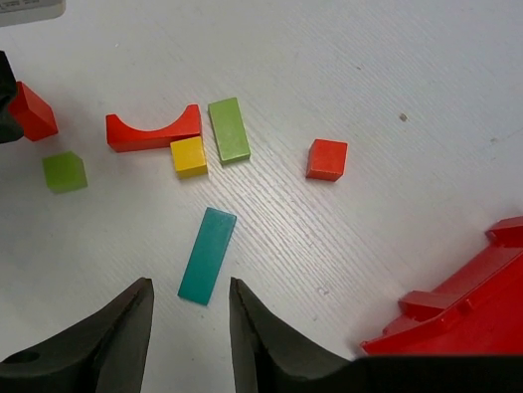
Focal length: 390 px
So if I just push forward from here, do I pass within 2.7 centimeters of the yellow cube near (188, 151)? no
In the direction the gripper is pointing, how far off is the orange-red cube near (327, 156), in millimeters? 159
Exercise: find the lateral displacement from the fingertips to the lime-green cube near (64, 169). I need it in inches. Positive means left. 4.3
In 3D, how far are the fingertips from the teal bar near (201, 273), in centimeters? 16.3
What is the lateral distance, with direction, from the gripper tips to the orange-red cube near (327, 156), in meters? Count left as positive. -0.097
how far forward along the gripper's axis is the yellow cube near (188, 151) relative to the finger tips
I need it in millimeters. 168
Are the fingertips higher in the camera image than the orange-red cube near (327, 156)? no
